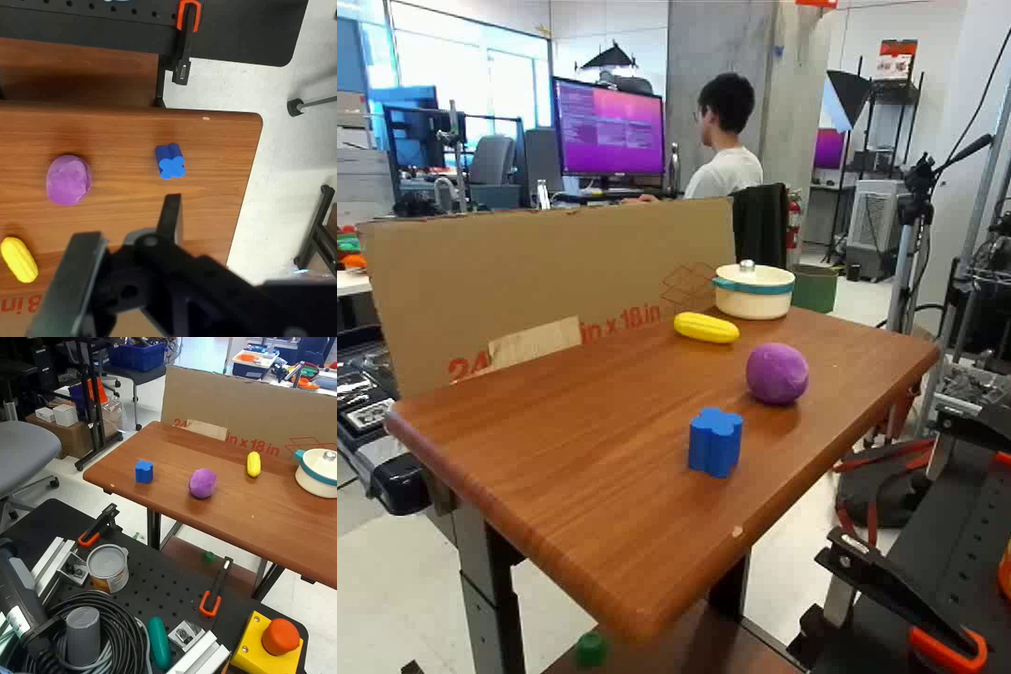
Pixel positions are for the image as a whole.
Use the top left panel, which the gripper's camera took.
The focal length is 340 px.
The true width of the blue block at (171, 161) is 0.037 m.
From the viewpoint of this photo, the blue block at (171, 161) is 0.468 m away.
